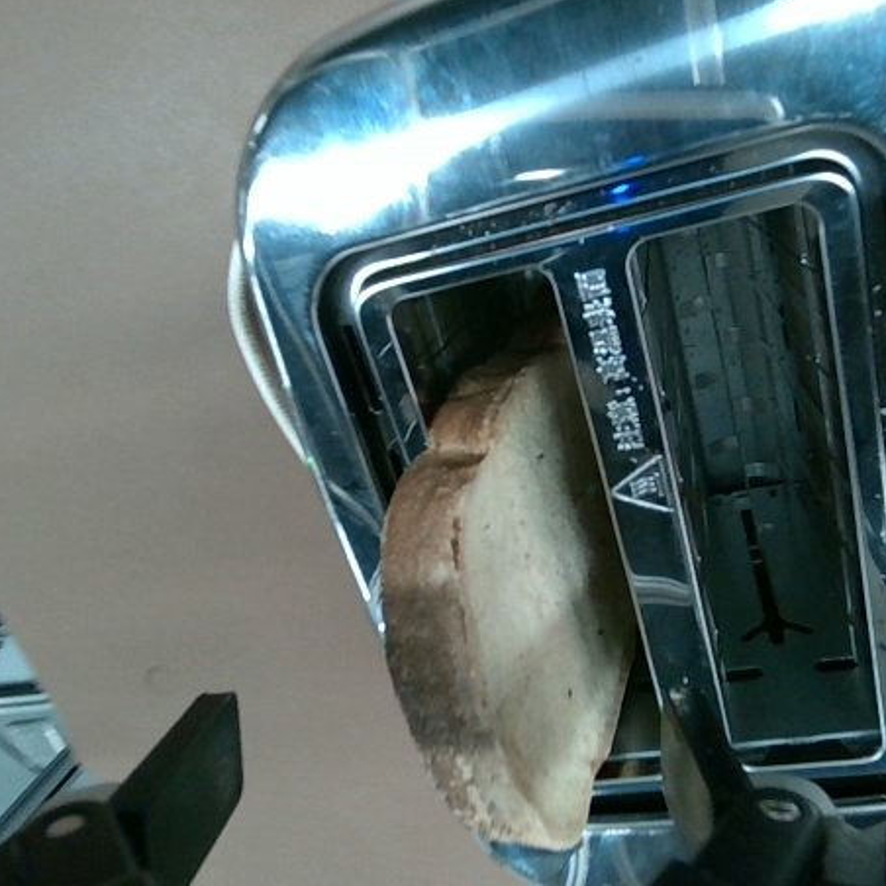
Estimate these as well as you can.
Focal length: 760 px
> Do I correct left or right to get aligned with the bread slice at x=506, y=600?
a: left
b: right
b
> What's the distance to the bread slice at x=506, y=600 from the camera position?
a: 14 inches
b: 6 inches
b
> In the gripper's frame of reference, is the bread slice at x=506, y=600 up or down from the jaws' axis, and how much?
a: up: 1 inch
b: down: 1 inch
a
